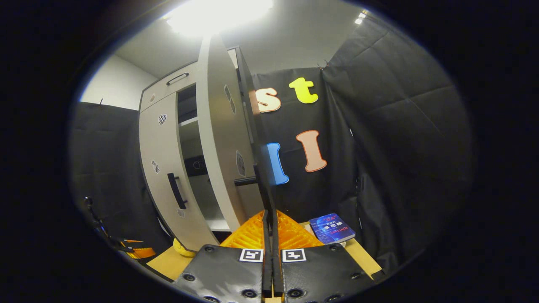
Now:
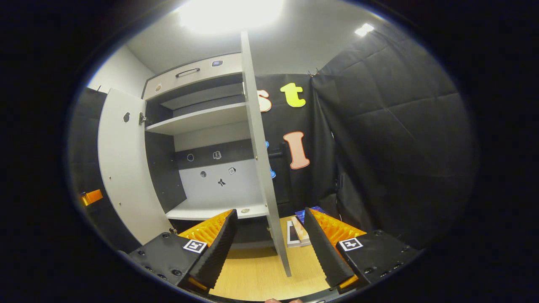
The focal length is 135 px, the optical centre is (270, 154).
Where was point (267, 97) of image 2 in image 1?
[275, 94]
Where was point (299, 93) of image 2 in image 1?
[310, 88]
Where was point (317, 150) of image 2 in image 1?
[335, 150]
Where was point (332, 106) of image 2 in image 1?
[347, 100]
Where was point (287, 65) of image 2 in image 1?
[294, 59]
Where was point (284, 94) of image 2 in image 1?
[294, 90]
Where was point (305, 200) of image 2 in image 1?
[323, 204]
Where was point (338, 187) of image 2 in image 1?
[359, 189]
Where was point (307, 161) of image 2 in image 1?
[324, 163]
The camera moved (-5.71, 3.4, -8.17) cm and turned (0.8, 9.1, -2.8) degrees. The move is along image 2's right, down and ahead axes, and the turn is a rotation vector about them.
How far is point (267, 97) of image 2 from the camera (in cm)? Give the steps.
Match in image 1: (275, 94)
Lens distortion: too large to triangulate
Estimated depth ~ 99.9 cm
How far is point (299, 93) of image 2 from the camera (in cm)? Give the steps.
Match in image 1: (310, 88)
Lens distortion: too large to triangulate
Estimated depth ~ 105.6 cm
